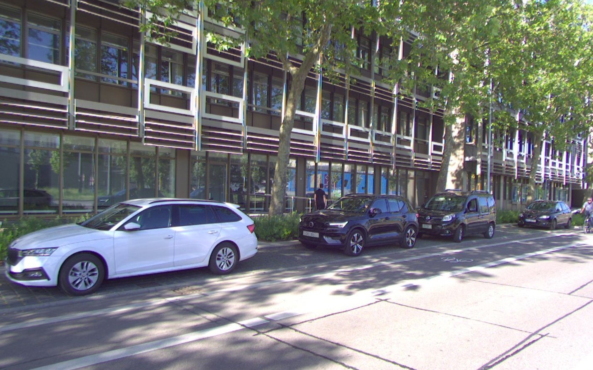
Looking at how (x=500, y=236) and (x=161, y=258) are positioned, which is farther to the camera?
(x=500, y=236)

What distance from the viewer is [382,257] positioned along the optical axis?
1080 cm

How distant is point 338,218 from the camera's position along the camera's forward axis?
10.8 meters

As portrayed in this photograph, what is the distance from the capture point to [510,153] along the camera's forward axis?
38112 millimetres

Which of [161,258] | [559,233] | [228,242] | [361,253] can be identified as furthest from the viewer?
[559,233]

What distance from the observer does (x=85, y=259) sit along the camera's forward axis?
6.24 m

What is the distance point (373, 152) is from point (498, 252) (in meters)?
14.4

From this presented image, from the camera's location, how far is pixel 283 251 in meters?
11.0

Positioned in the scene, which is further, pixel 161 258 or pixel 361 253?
pixel 361 253

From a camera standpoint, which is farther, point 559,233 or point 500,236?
point 559,233

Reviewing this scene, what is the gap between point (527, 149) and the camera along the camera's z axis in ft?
126

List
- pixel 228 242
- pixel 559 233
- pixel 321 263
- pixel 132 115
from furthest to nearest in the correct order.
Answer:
1. pixel 559 233
2. pixel 132 115
3. pixel 321 263
4. pixel 228 242

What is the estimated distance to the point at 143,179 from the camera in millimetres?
24941

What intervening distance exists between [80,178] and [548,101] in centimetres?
3025

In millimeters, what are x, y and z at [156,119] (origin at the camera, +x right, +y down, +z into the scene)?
(-5876, -2656, 17036)

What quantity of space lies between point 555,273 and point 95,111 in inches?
601

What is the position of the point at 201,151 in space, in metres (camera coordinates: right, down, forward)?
(-4.57, -1.56, 19.52)

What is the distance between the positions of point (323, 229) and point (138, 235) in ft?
17.3

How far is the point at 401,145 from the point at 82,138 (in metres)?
19.9

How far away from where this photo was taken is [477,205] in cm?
1605

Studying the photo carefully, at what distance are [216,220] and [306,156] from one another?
15.8 metres

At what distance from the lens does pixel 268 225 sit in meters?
12.6

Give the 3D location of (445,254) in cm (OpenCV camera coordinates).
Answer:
(413, 186, 1156)
